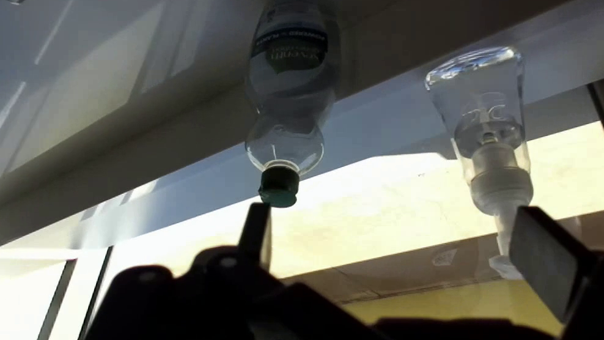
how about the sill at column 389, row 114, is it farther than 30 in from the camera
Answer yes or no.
no
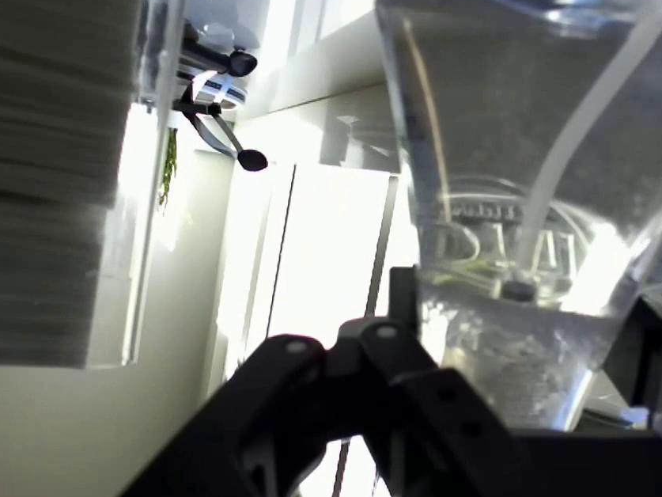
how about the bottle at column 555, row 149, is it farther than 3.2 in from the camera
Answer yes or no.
yes
